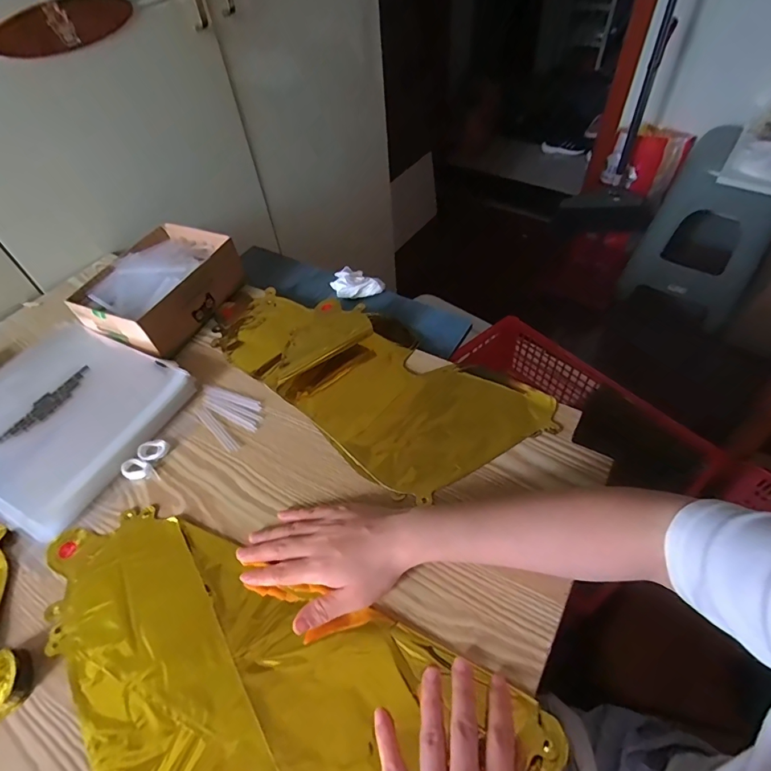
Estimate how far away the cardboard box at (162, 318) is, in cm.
59.6
